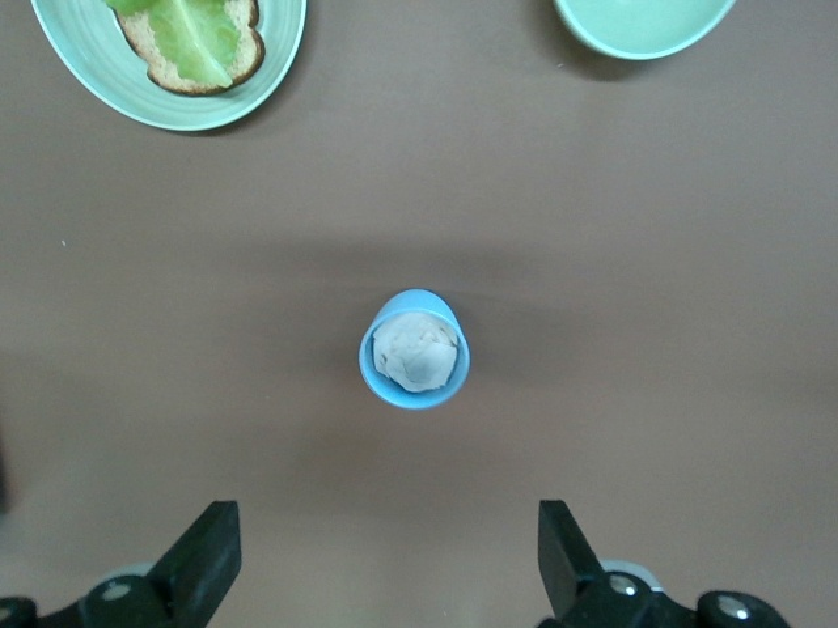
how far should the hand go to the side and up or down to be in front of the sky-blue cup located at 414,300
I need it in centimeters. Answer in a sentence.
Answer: To aim the arm at the sky-blue cup located at 414,300, jog it 0.3 centimeters to the right and 5.7 centimeters up.
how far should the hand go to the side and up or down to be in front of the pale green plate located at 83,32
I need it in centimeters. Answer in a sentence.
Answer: To aim the arm at the pale green plate located at 83,32, jog it 25.0 centimeters to the left and 26.2 centimeters up.
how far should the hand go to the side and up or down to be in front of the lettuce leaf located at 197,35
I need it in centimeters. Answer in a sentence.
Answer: To aim the arm at the lettuce leaf located at 197,35, jog it 15.4 centimeters to the left and 25.0 centimeters up.
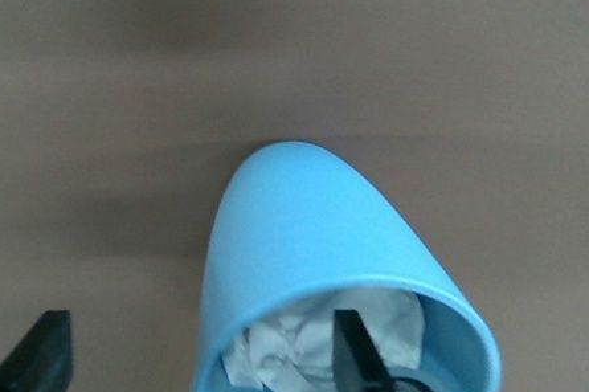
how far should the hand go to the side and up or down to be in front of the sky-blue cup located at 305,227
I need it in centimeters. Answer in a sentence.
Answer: To aim the arm at the sky-blue cup located at 305,227, jog it 3.0 centimeters to the right and 3.8 centimeters up.
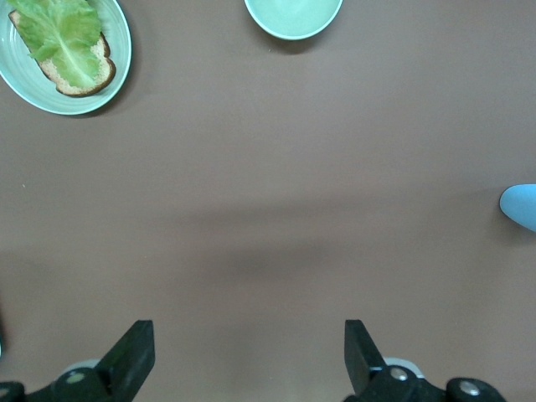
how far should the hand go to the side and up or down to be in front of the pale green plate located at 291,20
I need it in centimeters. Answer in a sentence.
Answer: To aim the arm at the pale green plate located at 291,20, jog it 3.9 centimeters to the right and 29.9 centimeters up.
